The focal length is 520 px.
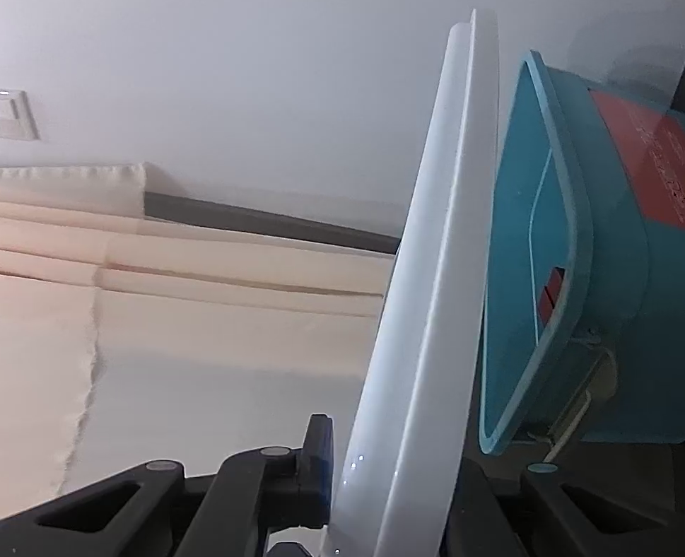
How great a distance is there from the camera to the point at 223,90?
0.556 meters

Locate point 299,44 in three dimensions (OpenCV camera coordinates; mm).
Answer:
(-44, -238, 497)

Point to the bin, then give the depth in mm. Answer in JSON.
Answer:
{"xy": [643, 308], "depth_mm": 223}

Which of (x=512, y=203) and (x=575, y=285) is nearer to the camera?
(x=575, y=285)

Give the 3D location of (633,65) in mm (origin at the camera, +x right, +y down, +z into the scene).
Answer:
(281, -211, 423)

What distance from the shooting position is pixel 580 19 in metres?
0.407

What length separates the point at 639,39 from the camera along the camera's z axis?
40.2 cm

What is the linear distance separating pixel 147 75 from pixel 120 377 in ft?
1.127

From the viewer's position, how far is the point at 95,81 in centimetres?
56.6

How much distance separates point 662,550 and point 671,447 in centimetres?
35.0

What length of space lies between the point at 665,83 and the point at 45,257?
28.41 inches

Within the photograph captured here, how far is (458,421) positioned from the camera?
3.18 inches

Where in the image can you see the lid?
(431, 287)

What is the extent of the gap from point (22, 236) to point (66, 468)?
318mm

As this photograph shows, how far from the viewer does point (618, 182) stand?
254 millimetres

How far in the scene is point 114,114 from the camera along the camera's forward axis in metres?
0.603

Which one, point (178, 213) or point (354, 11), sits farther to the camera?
point (178, 213)

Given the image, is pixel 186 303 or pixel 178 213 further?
pixel 178 213

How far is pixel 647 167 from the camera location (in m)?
0.275
